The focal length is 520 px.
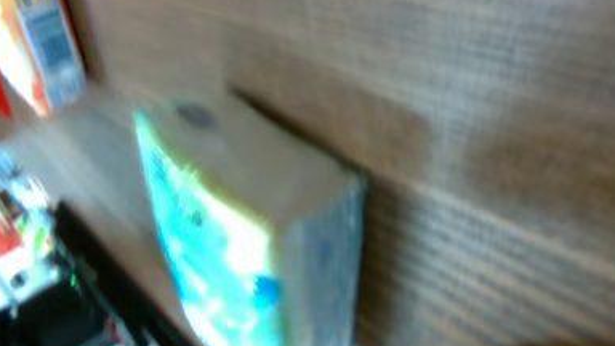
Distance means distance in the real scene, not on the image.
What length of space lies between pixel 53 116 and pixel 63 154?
0.055 meters

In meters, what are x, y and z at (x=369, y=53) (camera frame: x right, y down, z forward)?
(0.010, -0.019, 0.084)

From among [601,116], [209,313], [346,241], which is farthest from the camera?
[209,313]

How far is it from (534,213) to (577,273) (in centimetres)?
1.0

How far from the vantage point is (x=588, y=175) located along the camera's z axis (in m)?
0.063

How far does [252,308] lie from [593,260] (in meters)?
0.065

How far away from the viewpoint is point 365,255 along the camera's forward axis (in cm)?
11.6

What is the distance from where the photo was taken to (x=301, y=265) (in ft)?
0.326

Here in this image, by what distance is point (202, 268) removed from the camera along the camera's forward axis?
11.5 centimetres

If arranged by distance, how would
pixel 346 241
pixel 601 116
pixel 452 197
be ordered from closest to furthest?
pixel 601 116, pixel 452 197, pixel 346 241

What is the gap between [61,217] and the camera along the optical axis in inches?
21.25

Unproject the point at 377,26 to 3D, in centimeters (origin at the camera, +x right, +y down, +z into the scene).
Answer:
(1.1, -2.2, 8.0)

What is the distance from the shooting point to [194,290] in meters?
0.128

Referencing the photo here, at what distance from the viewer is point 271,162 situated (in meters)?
0.104

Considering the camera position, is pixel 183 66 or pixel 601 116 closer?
pixel 601 116

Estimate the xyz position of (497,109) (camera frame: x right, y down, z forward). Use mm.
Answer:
(26, -9, 70)

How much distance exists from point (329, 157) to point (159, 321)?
325mm

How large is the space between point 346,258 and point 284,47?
0.148 feet

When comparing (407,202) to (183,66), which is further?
(183,66)

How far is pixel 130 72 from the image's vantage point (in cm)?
17.8

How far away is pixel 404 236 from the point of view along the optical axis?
101 millimetres

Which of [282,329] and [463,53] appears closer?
[463,53]

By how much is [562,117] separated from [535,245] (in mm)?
22
